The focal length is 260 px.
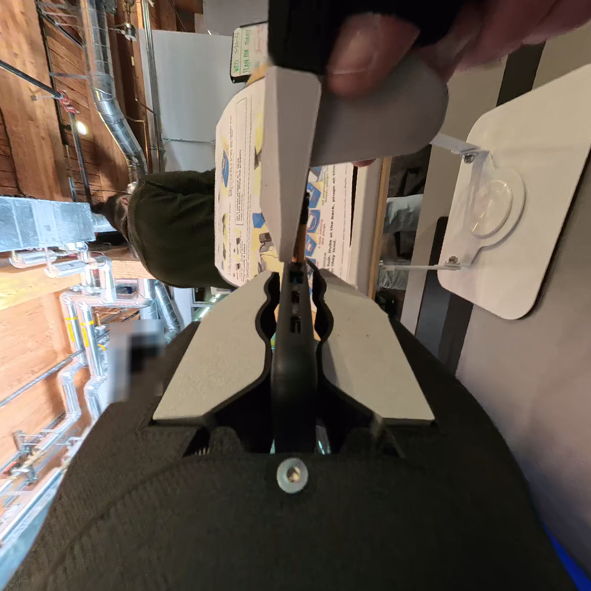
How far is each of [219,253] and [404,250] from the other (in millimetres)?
1807

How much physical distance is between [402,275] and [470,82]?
0.75 metres

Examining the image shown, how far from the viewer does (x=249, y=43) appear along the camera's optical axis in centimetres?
116.1

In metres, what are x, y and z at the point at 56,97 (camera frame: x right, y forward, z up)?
(-1.966, 2.140, 1.638)

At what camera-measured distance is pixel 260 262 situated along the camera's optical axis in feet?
1.26

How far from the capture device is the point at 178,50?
3698mm

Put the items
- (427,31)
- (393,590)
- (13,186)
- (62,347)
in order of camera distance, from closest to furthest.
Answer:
(393,590) → (427,31) → (13,186) → (62,347)

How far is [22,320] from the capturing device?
251.4 cm

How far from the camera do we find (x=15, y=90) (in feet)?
7.19

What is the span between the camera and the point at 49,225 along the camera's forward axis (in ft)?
5.92

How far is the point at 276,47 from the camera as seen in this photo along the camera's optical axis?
6.4cm

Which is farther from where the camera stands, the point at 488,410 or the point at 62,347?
the point at 62,347

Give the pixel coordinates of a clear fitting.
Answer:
(521,192)

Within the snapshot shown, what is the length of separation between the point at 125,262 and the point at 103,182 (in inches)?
69.39

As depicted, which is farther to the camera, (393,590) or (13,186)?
(13,186)

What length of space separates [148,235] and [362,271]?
27.74 inches

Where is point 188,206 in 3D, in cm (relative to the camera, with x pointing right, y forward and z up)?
(-29.1, 71.5, 24.6)

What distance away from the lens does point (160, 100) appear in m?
3.87
